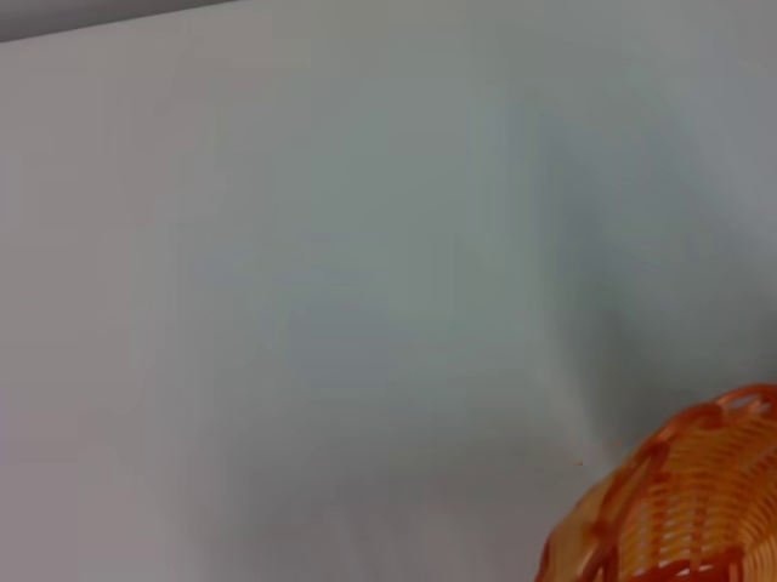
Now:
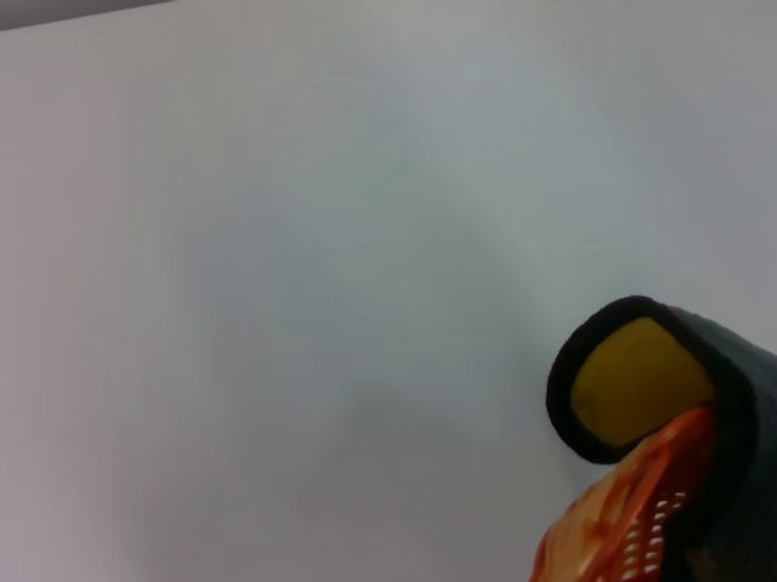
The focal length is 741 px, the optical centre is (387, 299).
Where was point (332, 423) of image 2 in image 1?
[457, 386]
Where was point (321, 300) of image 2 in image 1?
[450, 269]
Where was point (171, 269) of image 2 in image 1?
[314, 235]
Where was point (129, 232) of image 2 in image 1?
[277, 199]
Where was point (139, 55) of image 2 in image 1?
[291, 36]
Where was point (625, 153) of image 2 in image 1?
[761, 136]
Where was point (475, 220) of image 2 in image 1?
[604, 198]
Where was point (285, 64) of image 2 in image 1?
[425, 45]
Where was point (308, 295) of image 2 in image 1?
[439, 264]
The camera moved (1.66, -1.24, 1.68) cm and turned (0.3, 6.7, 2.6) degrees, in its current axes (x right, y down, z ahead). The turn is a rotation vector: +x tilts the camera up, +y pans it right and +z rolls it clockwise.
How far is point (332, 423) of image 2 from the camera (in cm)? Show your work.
In image 1: (457, 386)
Lens distortion: small
Without the rotation = (457, 386) rotated by (-0.3, -6.7, -2.6) degrees = (374, 388)
Parallax in x = 374 - 332 = 42 px
Pixels from centre = 374 - 387 = -13 px
Depth = (focal length * move right - pixels from centre * move ahead) / parallax = (741 * 1.66 - (-13) * 1.68) / 42 = (1230.06 - (-21.84)) / 42 = 1251.9 / 42 = 29.8 cm
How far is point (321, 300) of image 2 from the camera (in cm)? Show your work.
In image 1: (450, 269)
Lens distortion: small
Without the rotation = (450, 269) rotated by (-0.3, -6.7, -2.6) degrees = (362, 272)
Parallax in x = 362 - 321 = 41 px
Pixels from centre = 362 - 387 = -25 px
Depth = (focal length * move right - pixels from centre * move ahead) / parallax = (741 * 1.66 - (-25) * 1.68) / 41 = (1230.06 - (-42)) / 41 = 1272.06 / 41 = 31.0 cm
